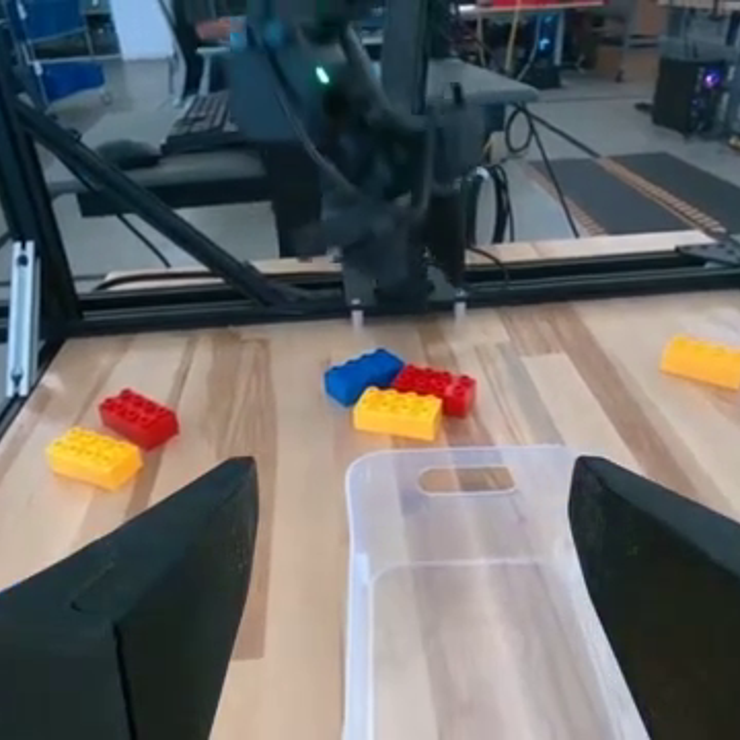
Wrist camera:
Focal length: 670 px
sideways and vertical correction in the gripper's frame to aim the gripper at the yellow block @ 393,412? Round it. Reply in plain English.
Go 2 centimetres to the right and 16 centimetres down.
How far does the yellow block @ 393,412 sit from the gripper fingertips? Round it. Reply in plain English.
approx 41 centimetres
